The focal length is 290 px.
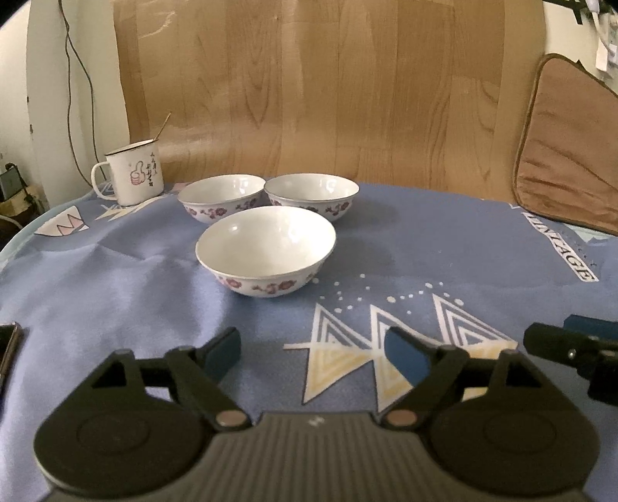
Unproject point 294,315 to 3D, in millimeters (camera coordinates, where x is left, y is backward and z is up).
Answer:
(14, -184, -33)

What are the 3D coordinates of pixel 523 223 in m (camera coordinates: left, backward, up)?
(-0.278, -0.312, 0.056)

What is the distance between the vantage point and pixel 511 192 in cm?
41.1

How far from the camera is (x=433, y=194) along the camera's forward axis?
0.367m

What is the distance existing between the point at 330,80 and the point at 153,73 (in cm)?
33.1

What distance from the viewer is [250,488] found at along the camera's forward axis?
0.038 metres

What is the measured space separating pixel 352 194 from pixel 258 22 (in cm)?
35.5

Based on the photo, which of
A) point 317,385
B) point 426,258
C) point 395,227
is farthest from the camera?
point 395,227

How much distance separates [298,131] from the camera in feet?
1.427

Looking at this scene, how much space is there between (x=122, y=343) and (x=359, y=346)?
0.498 ft

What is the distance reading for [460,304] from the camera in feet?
0.620

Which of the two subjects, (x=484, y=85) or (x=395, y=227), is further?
(x=484, y=85)

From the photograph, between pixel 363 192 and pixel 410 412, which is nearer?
pixel 410 412

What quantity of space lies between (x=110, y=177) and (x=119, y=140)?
0.651ft

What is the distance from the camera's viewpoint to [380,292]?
0.661 ft

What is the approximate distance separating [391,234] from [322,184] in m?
0.094

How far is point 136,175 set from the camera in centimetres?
35.0

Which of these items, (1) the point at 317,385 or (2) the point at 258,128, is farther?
(2) the point at 258,128

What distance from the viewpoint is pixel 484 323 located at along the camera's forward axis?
0.172 metres

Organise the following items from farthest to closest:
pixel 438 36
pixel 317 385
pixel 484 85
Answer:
pixel 484 85 → pixel 438 36 → pixel 317 385

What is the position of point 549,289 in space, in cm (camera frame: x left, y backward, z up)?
(-20.4, -19.0, -2.2)

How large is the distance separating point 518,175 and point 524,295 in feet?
1.111

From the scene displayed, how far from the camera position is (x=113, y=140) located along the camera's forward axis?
0.458 metres
